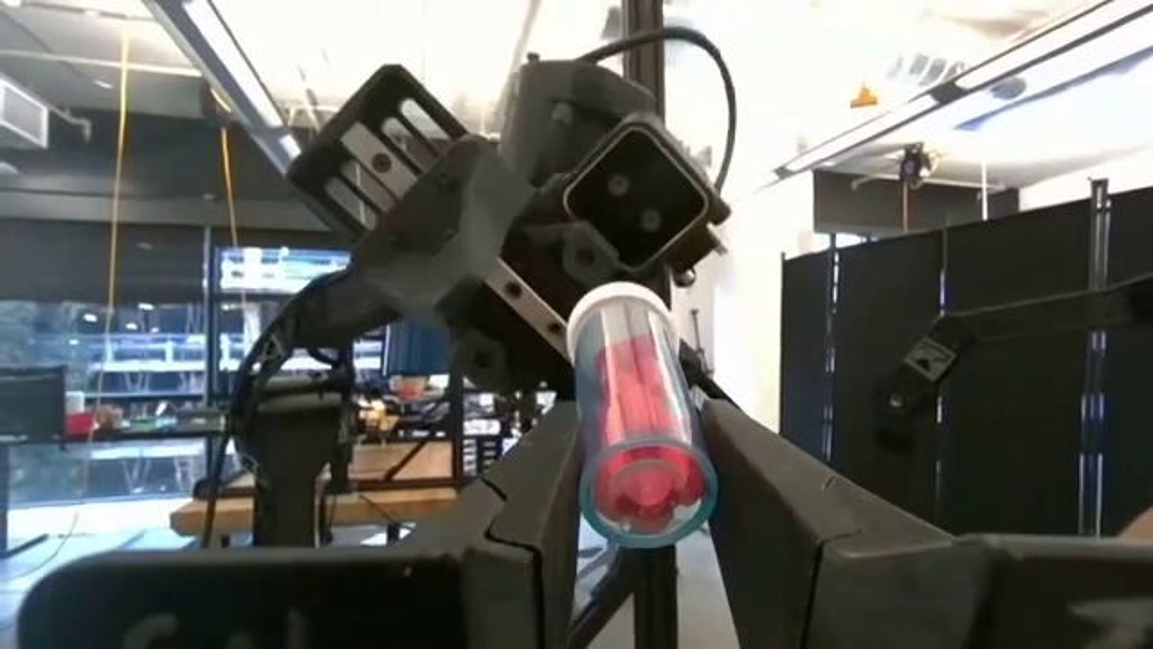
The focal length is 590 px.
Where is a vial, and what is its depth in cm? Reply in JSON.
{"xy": [635, 413], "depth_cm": 9.6}
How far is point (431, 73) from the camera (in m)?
3.644
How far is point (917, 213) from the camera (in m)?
4.765
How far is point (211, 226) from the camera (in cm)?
398.5
